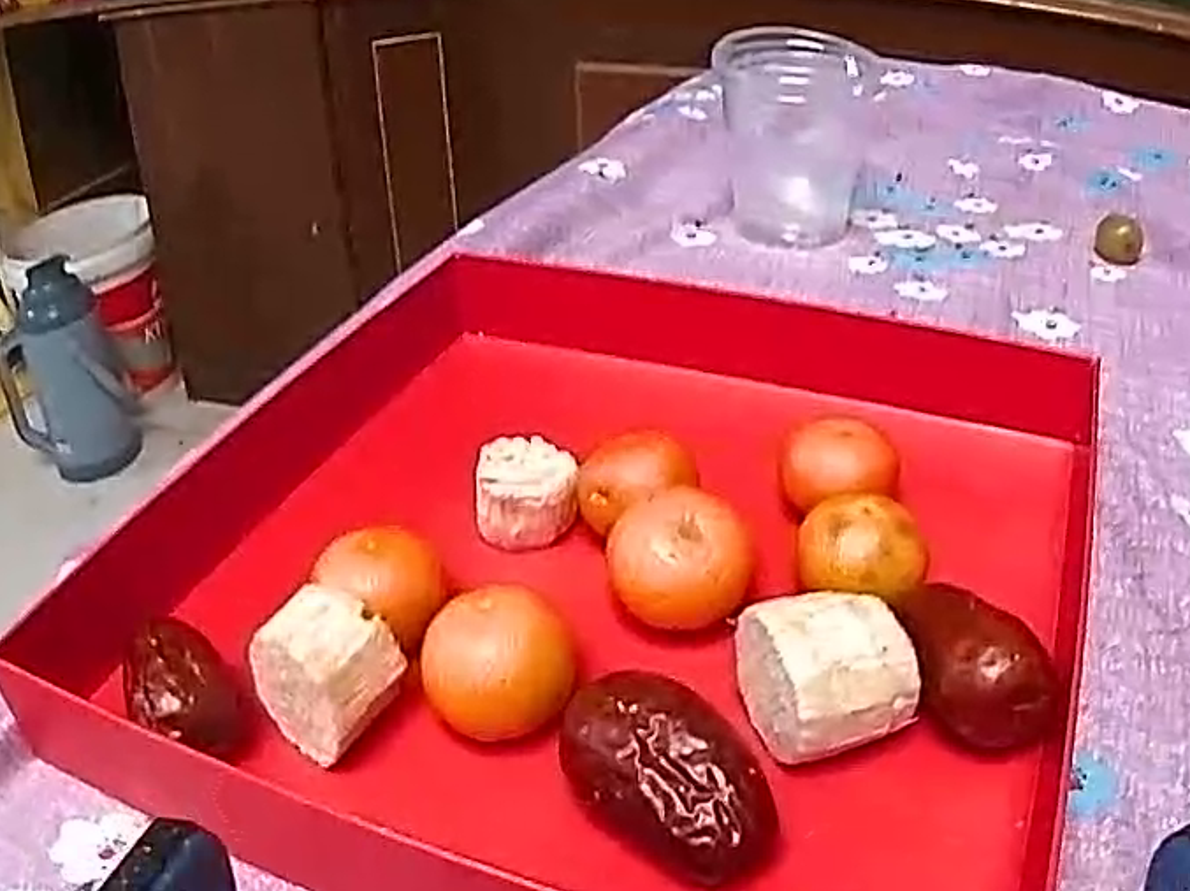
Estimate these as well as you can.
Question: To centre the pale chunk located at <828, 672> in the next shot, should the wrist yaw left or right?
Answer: Right

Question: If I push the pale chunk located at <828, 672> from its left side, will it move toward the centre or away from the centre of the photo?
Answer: Away from the centre

